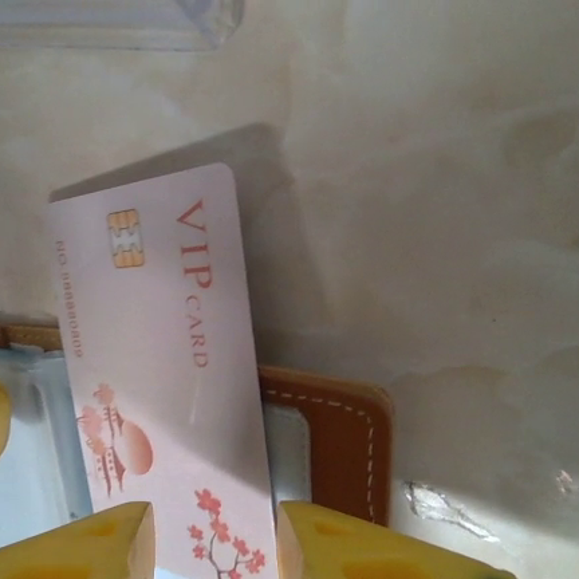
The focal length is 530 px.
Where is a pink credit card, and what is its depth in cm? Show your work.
Position in the image: (166, 377)
Edges: (139, 182), (187, 578)
Size in the image = sqrt((187 - 139)^2 + (578 - 182)^2) = 399 px
True size ≈ 8.5 cm
Depth = focal length * true size / size in the image = 530 * 8.5 / 399 = 11.3 cm
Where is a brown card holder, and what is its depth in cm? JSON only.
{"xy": [335, 437], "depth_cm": 9.0}
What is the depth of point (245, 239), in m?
0.102
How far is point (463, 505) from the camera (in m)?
0.098
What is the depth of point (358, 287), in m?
0.095
